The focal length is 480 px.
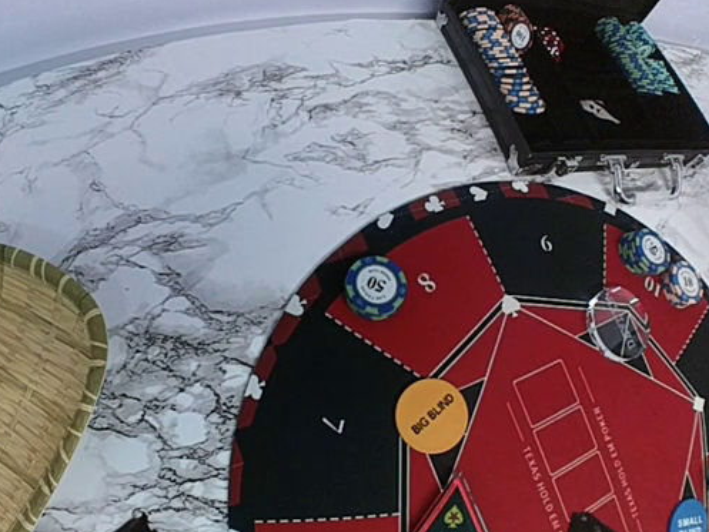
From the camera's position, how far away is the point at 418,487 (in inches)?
10.89

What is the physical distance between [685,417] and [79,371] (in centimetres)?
45.4

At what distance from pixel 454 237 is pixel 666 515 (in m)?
0.282

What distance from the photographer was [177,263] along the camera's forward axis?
0.314 m

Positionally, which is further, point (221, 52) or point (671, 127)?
point (671, 127)

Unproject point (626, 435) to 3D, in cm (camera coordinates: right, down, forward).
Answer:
(20.8, 12.6, 31.0)

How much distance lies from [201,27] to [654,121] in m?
0.467

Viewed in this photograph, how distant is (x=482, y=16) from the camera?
41.8 cm

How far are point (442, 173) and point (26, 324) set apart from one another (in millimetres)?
327

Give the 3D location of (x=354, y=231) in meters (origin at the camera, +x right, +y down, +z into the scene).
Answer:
(0.000, -0.024, 0.343)

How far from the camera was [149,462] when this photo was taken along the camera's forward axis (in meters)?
0.259

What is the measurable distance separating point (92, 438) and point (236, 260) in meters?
0.153

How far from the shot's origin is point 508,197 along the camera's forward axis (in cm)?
37.7

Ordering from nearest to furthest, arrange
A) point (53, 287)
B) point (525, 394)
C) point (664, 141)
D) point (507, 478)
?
point (53, 287), point (507, 478), point (525, 394), point (664, 141)

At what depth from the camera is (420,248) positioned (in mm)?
344

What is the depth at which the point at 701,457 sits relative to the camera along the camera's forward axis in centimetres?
31.2

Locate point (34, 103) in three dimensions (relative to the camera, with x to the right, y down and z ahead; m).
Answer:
(-0.282, -0.149, 0.349)

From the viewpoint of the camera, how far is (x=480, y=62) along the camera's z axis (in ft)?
1.325

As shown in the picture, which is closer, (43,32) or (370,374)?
(370,374)

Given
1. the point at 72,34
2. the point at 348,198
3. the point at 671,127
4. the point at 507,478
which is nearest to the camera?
the point at 507,478

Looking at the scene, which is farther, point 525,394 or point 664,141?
point 664,141

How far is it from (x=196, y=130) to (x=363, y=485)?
0.944ft

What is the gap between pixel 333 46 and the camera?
420 millimetres
